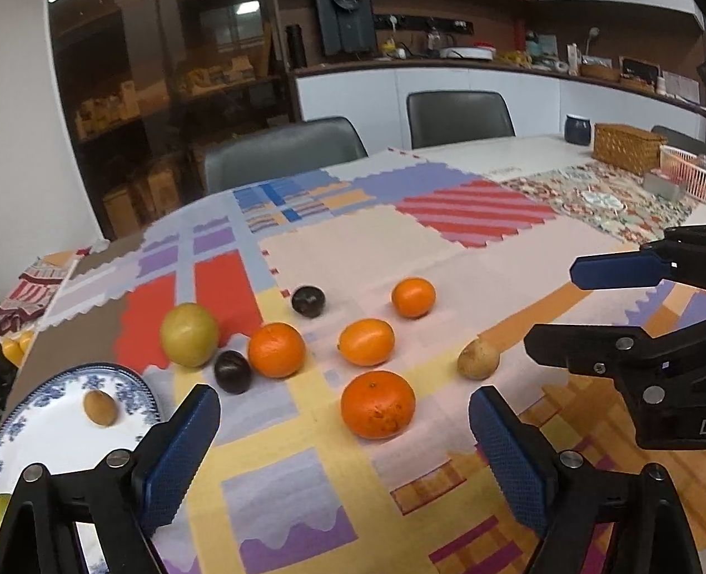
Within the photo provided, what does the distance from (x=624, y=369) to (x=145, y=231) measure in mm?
685

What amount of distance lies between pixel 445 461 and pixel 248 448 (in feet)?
0.378

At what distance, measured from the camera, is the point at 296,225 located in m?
0.450

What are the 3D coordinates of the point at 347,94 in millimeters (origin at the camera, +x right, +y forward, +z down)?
(-15, 1084, -685)

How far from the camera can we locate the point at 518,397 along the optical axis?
0.624 feet

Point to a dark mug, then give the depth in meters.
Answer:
[578,130], 0.760 meters

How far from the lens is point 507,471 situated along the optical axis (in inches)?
3.06

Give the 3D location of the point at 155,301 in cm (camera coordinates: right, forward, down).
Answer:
(-22.1, 33.9, 1.5)

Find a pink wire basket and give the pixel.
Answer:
(701, 176)

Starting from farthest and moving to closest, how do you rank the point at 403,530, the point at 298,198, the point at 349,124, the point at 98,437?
1. the point at 349,124
2. the point at 298,198
3. the point at 98,437
4. the point at 403,530

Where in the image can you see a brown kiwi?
(99, 407)

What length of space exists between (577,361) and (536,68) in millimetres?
1998

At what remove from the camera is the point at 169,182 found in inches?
44.98

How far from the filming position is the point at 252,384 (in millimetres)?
227

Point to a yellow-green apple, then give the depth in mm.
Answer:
(189, 334), 226 mm

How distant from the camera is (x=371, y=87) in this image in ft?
3.617

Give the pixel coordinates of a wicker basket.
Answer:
(626, 147)

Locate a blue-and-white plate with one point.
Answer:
[41, 452]

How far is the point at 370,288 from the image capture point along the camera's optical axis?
306 mm

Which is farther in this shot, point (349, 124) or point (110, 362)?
point (349, 124)

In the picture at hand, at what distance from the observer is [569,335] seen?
107 millimetres

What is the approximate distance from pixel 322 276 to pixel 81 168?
115.1cm

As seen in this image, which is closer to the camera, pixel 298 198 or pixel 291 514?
pixel 291 514
